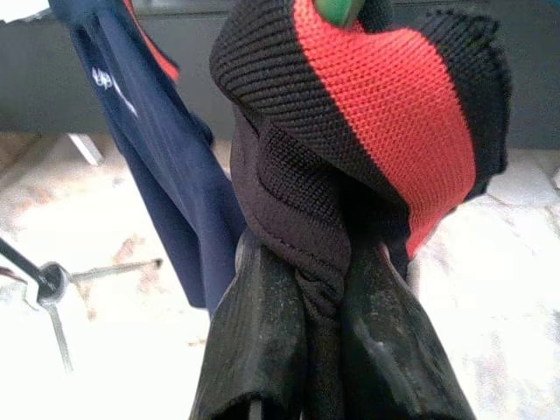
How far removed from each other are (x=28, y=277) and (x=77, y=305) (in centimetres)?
34.8

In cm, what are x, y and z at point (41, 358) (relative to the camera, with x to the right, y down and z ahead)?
(-55.9, 34.6, 80.9)

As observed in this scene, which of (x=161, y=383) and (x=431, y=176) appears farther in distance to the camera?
(x=161, y=383)

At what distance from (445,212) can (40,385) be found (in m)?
0.974

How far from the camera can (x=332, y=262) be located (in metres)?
0.064

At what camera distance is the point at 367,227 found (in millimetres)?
73

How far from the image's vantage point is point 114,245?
1.026 meters

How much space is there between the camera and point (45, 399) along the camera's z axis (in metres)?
0.747

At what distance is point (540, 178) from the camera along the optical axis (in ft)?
3.459

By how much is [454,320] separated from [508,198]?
1.465 ft

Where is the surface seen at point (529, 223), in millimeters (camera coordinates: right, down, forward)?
(667, 41, 949)

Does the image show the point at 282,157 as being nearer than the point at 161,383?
Yes

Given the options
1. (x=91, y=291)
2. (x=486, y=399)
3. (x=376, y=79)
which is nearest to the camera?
(x=376, y=79)

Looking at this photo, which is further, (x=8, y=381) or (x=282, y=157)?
(x=8, y=381)

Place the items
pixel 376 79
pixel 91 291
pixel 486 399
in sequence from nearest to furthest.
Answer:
pixel 376 79 < pixel 486 399 < pixel 91 291

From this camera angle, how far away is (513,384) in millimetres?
703

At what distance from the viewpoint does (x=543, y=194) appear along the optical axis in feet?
3.310

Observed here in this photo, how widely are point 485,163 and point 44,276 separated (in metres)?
0.728

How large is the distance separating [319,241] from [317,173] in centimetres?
1.2

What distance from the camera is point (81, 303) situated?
901 mm

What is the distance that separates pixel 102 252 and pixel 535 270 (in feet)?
3.764

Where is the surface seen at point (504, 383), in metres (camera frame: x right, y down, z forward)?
(0.444, 0.353, 0.705)

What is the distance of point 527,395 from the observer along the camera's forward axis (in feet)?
2.258
